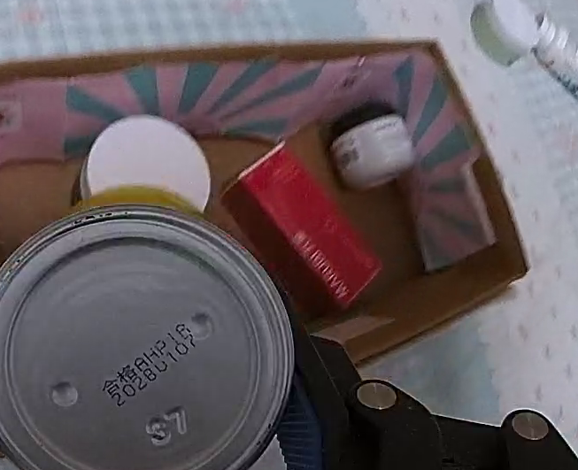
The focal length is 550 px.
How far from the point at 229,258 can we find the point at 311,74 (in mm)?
236

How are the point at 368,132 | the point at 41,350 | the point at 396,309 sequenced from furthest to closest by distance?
1. the point at 368,132
2. the point at 396,309
3. the point at 41,350

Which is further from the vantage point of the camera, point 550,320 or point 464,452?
point 550,320

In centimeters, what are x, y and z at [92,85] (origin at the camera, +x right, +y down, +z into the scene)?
(-9.2, -7.1, 23.9)

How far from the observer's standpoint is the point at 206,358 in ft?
0.276

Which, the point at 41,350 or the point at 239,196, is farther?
the point at 239,196

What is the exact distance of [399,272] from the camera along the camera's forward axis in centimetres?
38.0

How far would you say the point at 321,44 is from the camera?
287mm

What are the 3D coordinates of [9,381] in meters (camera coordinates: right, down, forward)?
(-0.042, 0.024, 0.075)

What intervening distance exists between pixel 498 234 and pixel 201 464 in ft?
0.963

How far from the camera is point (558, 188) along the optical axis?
19.45 inches

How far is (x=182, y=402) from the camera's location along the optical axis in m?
0.082

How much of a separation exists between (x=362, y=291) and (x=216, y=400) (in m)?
0.284

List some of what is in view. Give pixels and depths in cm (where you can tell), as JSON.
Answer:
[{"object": "yellow jar", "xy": [143, 197]}, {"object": "can", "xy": [131, 360], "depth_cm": 8.1}, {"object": "red box", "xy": [302, 232], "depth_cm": 32.1}]

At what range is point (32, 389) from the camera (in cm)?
7.6

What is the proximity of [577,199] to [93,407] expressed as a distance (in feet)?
1.774

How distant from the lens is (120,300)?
0.082 m

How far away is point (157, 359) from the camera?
0.269 ft
